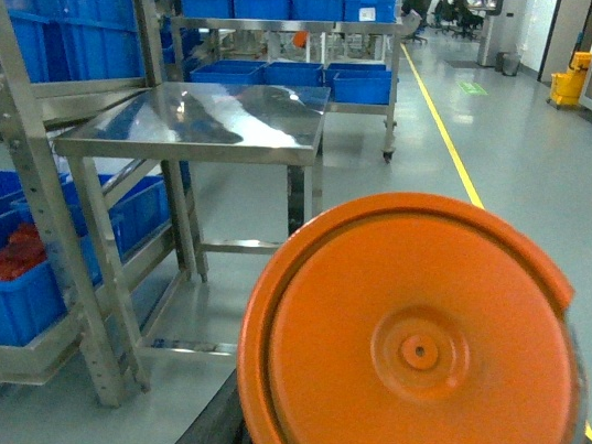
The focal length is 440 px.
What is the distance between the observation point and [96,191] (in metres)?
1.008

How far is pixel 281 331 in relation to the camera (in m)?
0.066

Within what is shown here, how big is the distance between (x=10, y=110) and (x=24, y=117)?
24 millimetres

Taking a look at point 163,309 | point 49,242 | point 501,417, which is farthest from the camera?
point 163,309

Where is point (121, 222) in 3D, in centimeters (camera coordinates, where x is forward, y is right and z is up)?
(146.4, -56.2, -0.2)

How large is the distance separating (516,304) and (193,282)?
1841 mm

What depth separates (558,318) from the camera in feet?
0.205

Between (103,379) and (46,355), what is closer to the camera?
(46,355)

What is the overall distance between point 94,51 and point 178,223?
0.638m

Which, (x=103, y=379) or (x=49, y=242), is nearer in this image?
(x=49, y=242)

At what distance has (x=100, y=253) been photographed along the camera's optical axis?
3.528ft

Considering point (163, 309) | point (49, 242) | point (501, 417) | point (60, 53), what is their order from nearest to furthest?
point (501, 417) < point (49, 242) < point (60, 53) < point (163, 309)

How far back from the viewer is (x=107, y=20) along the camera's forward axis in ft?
4.209

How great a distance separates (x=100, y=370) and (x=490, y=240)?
130.2cm

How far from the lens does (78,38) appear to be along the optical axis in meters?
1.173

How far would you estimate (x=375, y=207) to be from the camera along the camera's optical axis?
66mm

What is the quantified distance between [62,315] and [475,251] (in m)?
1.217

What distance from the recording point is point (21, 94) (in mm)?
853

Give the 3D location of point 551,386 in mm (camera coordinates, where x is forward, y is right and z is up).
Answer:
(62, 38, -24)

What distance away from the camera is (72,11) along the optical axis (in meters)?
1.148

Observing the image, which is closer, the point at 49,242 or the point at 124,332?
the point at 49,242

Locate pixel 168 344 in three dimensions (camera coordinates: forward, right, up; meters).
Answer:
(1.232, -0.355, -0.342)
